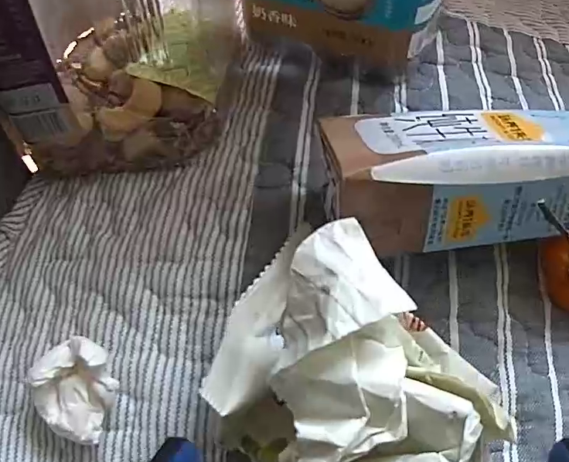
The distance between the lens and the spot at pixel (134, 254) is 7 in.
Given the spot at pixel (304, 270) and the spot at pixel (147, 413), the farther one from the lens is the spot at pixel (147, 413).
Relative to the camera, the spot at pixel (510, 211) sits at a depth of 6 in.
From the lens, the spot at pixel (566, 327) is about 7 in away.
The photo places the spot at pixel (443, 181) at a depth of 6 in.
